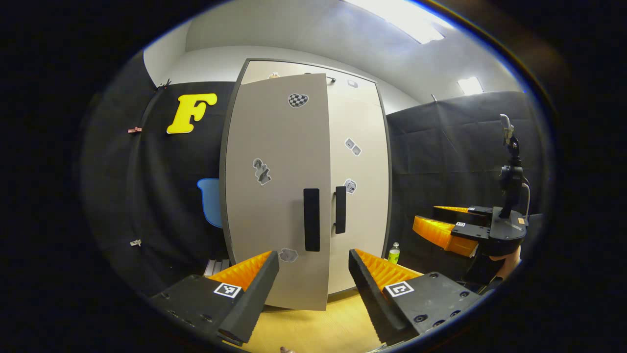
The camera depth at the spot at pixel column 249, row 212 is 34.1 cm.
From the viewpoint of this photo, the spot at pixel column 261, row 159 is 33.7 cm away.
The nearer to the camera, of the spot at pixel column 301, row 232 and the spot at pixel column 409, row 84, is the spot at pixel column 301, row 232.
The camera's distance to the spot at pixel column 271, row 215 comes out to 33.2 cm.
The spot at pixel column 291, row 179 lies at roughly 32.5 cm from the camera.
